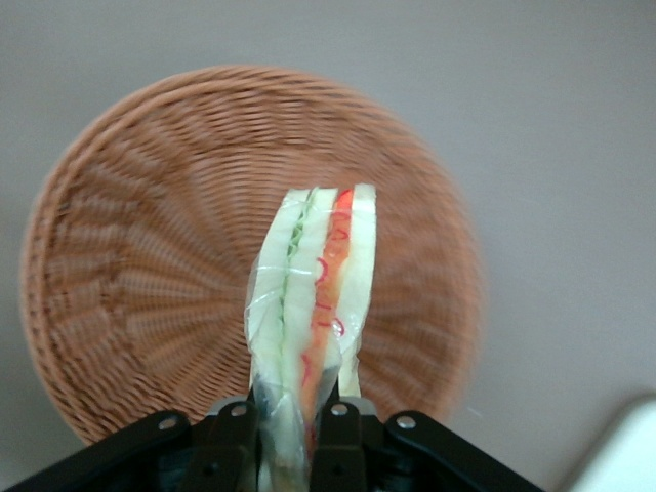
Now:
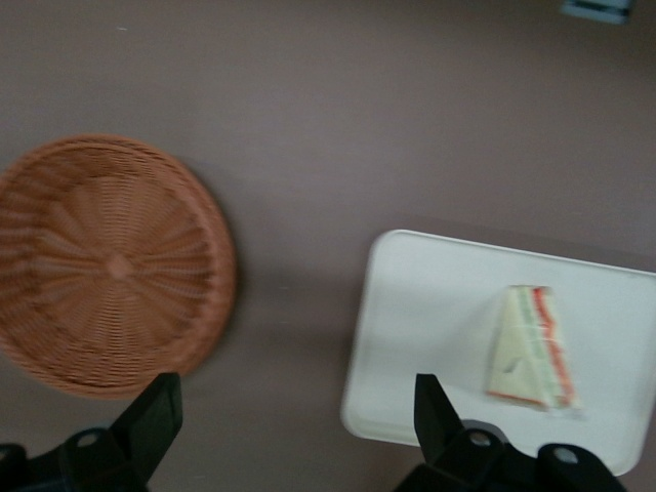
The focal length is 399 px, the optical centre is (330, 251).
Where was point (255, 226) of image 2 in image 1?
[481, 312]
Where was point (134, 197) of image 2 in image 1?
hidden
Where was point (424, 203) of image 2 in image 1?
out of view
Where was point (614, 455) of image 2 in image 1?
out of view
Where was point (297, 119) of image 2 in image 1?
[618, 186]
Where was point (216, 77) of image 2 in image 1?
[531, 70]
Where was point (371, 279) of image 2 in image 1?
[606, 451]
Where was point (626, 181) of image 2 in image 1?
out of view
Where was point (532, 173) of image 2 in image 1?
out of view
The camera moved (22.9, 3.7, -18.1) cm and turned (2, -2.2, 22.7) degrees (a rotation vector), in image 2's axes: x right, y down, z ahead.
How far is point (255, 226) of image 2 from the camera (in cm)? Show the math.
Same point in image 1: (481, 312)
Lens distortion: small
Without the rotation = (481, 312) rotated by (-2, 2.2, -22.7) degrees = (514, 260)
Shift in x = 514 - 255 = 259 px
Pixels from centre = 514 - 330 = 184 px
Depth = (focal length * move right - pixels from centre * move ahead) / shift = (399 * 22.9 - 184 * (-18.1)) / 259 = (9137.1 - (-3330.4)) / 259 = 12467.5 / 259 = 48.1 cm
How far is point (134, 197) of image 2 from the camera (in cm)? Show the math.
Same point in image 1: hidden, so can't triangulate
Depth ≈ 46.4 cm
